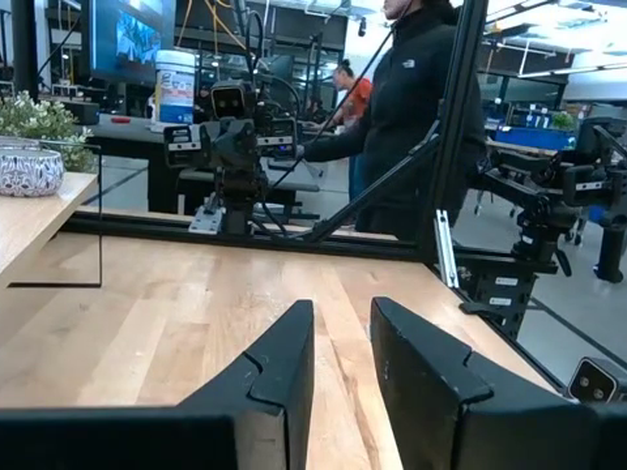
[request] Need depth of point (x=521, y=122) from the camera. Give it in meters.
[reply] 4.821 m
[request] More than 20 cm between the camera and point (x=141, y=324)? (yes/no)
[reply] Yes
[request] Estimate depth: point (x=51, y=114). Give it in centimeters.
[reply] 62.2 cm
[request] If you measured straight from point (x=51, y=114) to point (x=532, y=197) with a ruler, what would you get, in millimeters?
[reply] 845 mm
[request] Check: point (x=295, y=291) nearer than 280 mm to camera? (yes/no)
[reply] No
